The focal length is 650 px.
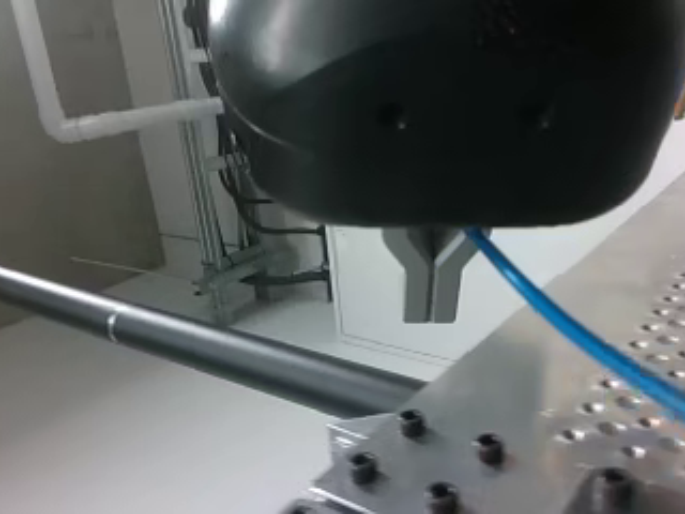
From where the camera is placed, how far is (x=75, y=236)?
240.0 cm

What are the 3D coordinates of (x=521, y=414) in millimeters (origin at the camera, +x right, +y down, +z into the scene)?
(66, 58, 235)

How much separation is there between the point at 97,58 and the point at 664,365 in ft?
8.126

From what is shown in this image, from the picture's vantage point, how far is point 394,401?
0.311 m

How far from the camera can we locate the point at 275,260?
216.9 centimetres

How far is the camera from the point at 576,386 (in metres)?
0.251

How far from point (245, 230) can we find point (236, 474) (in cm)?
97.2

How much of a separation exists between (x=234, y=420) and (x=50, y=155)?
1.288m

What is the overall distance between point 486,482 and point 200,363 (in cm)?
23.5

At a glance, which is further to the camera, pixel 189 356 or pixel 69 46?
pixel 69 46

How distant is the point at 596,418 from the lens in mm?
229

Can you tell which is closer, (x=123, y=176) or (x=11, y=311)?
(x=11, y=311)

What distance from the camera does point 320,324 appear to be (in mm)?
1980

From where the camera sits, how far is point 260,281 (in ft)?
7.002

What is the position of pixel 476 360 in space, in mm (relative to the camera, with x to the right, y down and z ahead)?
(58, 45, 279)

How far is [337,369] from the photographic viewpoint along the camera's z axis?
1.117 feet

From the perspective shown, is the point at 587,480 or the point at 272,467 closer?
the point at 587,480

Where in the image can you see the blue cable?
(651, 390)
